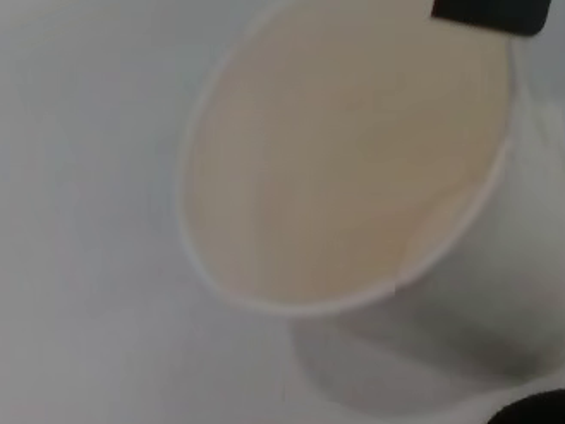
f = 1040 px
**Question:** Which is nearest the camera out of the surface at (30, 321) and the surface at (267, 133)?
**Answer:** The surface at (267, 133)

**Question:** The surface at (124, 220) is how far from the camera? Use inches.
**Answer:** 12.8 in

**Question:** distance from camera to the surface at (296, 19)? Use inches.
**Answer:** 7.8 in

